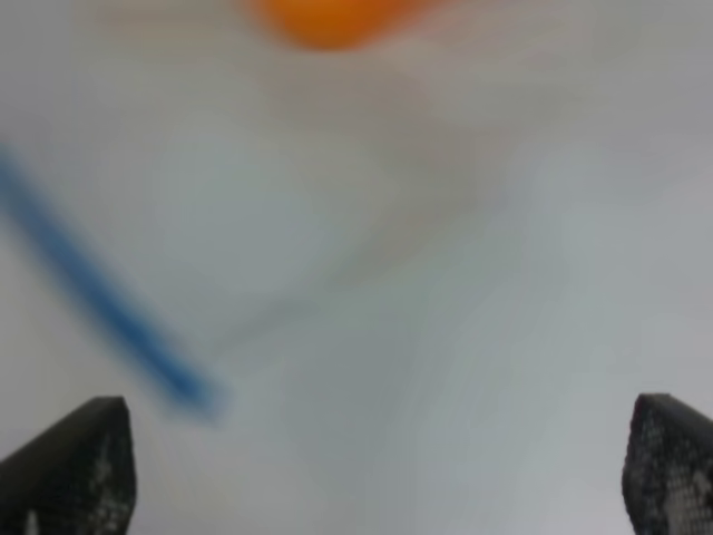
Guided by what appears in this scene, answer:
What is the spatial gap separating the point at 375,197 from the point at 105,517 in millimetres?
146

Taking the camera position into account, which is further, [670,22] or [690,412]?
[670,22]

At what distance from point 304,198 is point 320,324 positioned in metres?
0.048

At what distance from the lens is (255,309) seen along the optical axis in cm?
26.9

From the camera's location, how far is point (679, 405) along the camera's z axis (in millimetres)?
111

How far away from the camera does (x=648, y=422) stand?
0.364 feet

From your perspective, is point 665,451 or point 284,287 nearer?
point 665,451

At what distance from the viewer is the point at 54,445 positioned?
98mm

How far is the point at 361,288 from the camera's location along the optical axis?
0.241 metres

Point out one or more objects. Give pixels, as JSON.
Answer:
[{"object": "orange ball", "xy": [334, 17]}]

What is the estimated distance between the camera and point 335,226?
0.241 m

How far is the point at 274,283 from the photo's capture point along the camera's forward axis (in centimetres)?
26.1

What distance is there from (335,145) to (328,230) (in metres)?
0.031

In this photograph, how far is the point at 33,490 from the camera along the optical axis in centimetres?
8.8

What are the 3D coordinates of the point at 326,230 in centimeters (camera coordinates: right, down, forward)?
(-1.0, -1.5, 24.4)

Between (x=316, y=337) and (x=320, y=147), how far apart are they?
0.072m

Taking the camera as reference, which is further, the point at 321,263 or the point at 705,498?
the point at 321,263

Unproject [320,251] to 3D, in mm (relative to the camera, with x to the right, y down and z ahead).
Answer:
(-12, -8, 247)
